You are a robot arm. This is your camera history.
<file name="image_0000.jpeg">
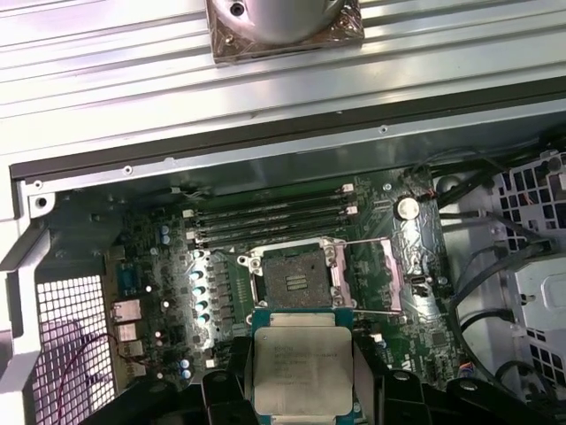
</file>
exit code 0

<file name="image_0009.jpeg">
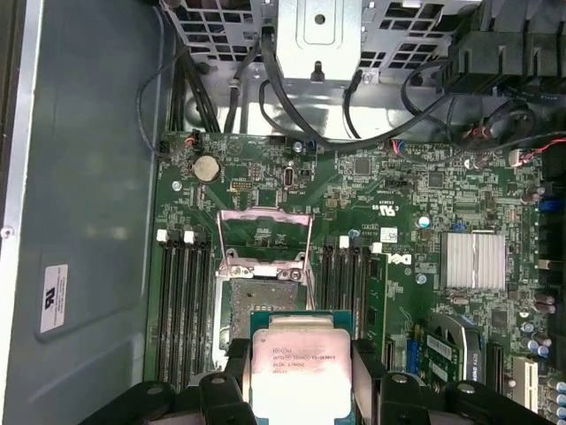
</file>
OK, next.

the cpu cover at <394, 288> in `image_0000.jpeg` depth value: 32.5 centimetres
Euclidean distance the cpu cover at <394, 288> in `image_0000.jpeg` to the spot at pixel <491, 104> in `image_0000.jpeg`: 18.9 centimetres
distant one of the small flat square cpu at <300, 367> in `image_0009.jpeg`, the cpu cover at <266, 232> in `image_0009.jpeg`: the cpu cover
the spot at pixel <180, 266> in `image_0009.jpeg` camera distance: 27.1 centimetres
